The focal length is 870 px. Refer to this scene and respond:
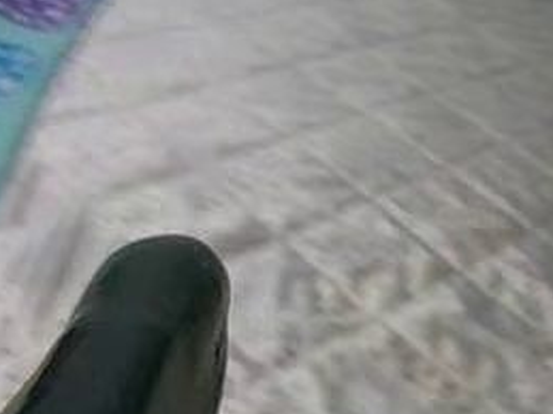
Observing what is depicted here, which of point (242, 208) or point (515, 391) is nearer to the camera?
point (515, 391)

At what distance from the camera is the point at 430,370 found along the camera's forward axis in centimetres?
56.4

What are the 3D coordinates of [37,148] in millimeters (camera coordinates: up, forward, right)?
(43, 664, -173)

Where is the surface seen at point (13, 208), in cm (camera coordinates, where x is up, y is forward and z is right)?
(-0.1, 60.9, -17.4)

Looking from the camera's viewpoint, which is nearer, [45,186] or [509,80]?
[45,186]

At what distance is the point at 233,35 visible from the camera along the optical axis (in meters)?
0.868

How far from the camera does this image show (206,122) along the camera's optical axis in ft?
2.418

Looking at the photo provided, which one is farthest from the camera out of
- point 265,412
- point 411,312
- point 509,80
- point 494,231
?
point 509,80

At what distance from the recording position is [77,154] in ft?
2.200

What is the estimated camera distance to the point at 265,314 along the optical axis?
57.6 cm

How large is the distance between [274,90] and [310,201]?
6.19 inches

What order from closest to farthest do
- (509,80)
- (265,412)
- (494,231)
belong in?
(265,412)
(494,231)
(509,80)

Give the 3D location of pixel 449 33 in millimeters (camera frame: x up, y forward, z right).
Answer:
(200, 991, 200)

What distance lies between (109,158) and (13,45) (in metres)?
0.159

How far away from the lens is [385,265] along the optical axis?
2.099 ft

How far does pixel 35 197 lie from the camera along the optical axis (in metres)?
0.623

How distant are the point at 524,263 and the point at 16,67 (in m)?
0.438

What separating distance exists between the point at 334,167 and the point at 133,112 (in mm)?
169

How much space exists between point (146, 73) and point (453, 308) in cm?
34.3

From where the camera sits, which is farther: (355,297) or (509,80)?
(509,80)

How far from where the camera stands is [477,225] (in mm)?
703

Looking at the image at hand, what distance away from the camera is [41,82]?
72.6 cm

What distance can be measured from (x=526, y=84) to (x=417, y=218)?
320 millimetres
